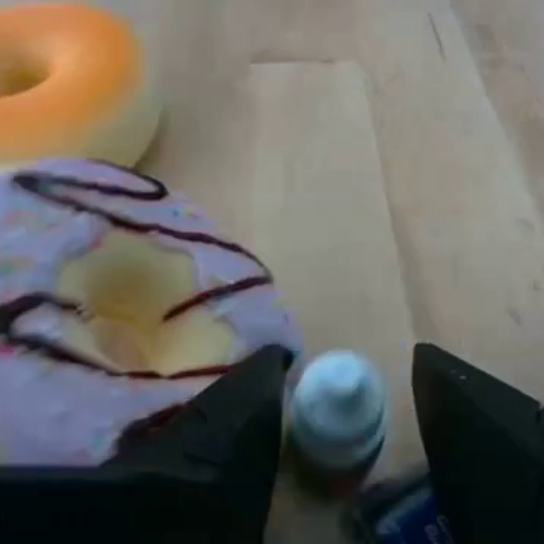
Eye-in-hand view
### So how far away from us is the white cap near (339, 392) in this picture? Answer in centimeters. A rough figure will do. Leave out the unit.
9

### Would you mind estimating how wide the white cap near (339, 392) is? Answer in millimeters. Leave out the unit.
18

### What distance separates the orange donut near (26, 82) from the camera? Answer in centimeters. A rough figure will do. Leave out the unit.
15

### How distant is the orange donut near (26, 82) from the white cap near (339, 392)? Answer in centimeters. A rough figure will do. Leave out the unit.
14

